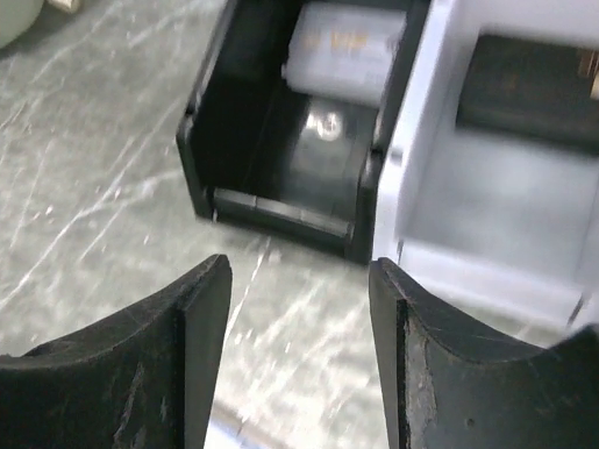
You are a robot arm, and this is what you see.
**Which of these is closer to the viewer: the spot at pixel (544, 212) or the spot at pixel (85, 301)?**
The spot at pixel (544, 212)

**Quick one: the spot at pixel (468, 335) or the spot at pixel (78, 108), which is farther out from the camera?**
The spot at pixel (78, 108)

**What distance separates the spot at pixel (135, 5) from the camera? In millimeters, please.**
Approximately 397 mm

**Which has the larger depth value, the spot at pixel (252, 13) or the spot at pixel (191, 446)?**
The spot at pixel (252, 13)

